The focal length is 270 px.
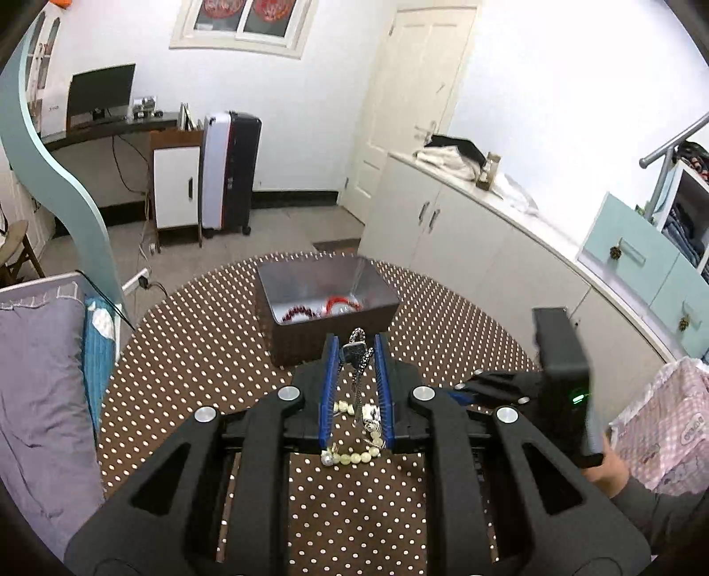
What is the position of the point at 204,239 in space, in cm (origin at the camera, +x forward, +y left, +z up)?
(155.7, 97.3, 21.8)

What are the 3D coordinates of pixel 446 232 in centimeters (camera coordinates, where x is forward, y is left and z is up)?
(114.3, -39.1, 18.1)

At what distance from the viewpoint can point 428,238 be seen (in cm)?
123.0

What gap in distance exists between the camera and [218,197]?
1.46 metres

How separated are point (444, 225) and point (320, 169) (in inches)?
61.41

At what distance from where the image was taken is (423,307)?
1.336ft

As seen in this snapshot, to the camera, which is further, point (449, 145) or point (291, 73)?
point (291, 73)

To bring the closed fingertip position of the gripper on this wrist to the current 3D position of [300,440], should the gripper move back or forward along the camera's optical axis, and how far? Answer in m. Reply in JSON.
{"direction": "back", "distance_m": 0.068}

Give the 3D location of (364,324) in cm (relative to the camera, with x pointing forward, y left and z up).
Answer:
(28.5, -0.9, -5.3)

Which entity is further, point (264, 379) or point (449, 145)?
point (449, 145)

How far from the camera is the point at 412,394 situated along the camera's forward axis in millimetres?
79

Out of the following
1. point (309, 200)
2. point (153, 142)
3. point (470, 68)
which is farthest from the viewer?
point (309, 200)

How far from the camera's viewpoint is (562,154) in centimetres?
98.7

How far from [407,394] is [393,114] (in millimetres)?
2190

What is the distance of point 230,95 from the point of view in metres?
1.51

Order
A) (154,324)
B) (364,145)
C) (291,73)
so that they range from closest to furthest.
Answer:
(154,324), (291,73), (364,145)

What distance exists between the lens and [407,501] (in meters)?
0.17

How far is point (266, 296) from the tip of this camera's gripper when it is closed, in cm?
14.6

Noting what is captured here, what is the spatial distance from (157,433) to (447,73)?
2059mm

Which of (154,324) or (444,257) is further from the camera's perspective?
(444,257)

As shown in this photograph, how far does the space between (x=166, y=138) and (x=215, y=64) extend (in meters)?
0.84

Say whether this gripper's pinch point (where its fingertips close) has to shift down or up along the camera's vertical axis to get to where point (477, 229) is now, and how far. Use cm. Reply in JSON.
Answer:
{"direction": "up", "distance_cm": 21.3}

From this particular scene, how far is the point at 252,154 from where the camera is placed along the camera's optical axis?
1420mm

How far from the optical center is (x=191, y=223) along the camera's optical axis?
1369mm

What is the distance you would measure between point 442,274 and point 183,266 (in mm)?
1349

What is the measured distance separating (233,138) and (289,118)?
785 millimetres

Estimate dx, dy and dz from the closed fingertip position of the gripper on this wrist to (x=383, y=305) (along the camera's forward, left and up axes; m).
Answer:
(0.151, -0.028, 0.002)
